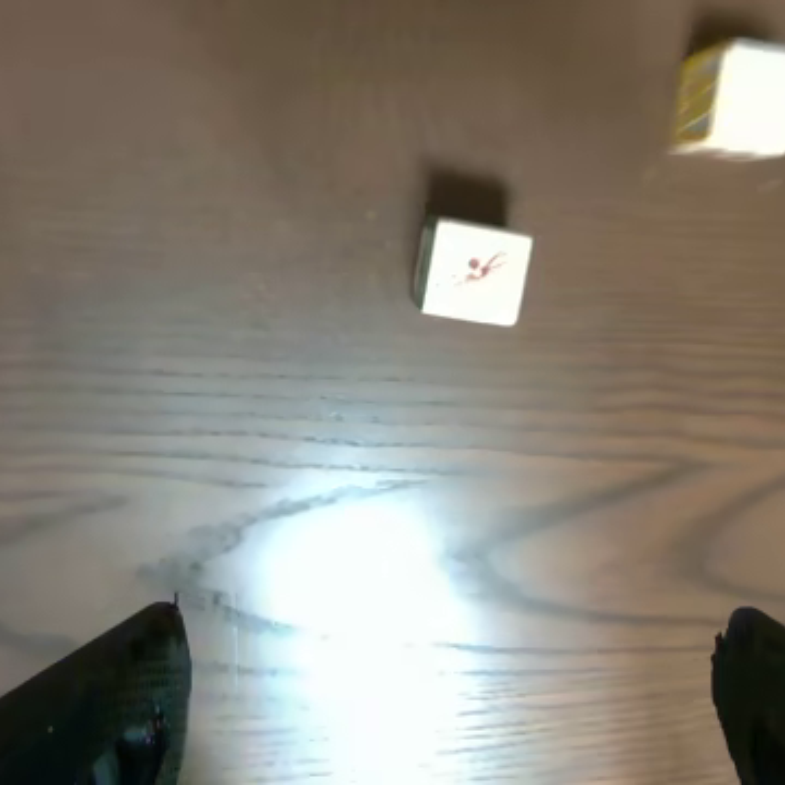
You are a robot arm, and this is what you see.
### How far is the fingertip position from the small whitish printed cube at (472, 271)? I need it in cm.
14.9 centimetres.

